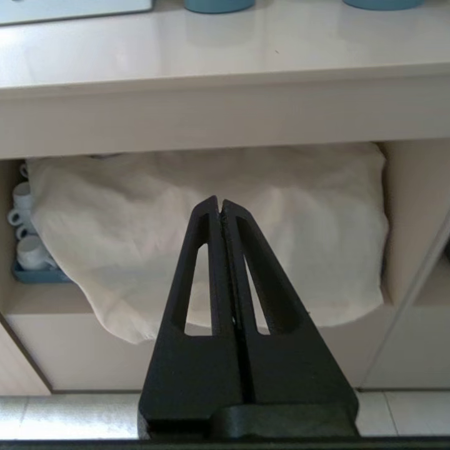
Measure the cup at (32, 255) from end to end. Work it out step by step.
Physical size ≈ 7.5 cm
Edges: (22, 240), (41, 269)
Apparent size = √((41 − 22)² + (269 − 240)²) = 35 px
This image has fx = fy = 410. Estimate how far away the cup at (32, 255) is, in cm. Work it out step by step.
Depth = focal length × physical size / apparent size = 410 × 7.5 / 35 = 87.9 cm
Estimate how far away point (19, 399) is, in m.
1.092
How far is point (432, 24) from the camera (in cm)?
54.4
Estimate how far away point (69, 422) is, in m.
1.045
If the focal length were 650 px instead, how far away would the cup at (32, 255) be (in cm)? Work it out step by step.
Depth = focal length × physical size / apparent size = 650 × 7.5 / 35 = 139.3 cm
